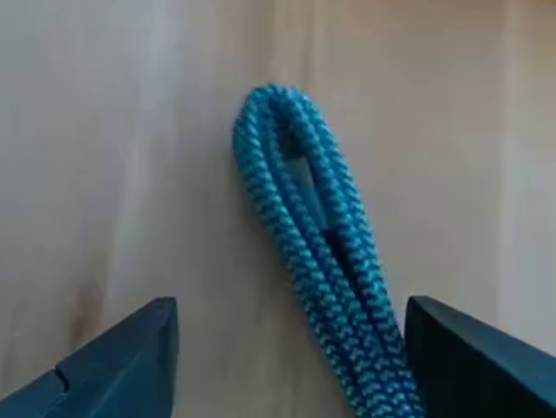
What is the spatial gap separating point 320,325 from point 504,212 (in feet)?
0.199

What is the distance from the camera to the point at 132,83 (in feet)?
0.416

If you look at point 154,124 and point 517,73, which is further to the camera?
point 517,73

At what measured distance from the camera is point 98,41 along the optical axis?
0.127 meters

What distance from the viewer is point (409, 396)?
0.110 meters

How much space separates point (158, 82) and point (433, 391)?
89 millimetres

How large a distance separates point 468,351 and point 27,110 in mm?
102

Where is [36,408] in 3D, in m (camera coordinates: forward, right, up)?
(0.061, -0.028, -0.023)

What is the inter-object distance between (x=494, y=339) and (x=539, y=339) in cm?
6.2

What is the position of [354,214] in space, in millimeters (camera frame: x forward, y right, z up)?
(115, 16, -1)

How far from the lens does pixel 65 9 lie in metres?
0.127

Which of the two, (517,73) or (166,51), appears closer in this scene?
(166,51)

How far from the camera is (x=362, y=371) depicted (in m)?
0.111

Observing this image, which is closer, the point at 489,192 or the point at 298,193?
the point at 298,193

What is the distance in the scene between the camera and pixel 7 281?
0.111 meters

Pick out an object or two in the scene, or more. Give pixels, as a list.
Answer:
- blue braided USB cable (327, 241)

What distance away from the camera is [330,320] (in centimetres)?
11.2

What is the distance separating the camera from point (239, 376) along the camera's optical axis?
4.65 inches
